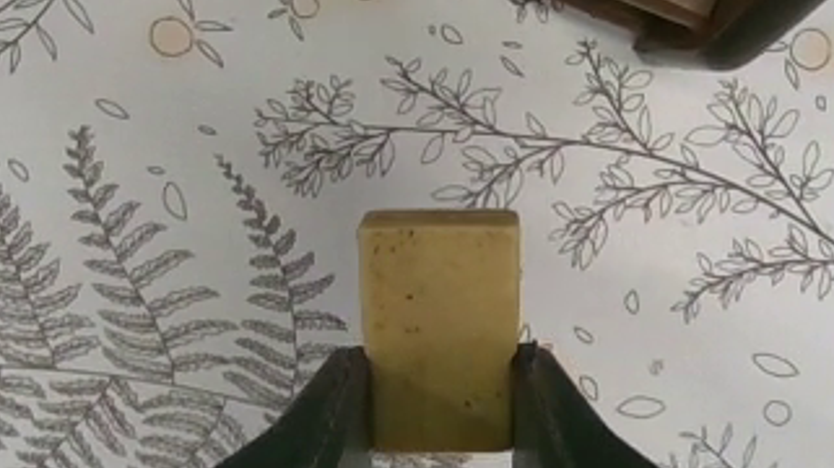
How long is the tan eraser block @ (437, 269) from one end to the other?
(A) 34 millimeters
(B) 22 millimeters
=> A
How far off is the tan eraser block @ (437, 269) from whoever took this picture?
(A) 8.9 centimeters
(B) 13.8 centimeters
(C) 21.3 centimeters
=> B
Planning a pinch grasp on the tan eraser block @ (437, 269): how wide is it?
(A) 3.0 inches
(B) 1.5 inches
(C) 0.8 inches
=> C
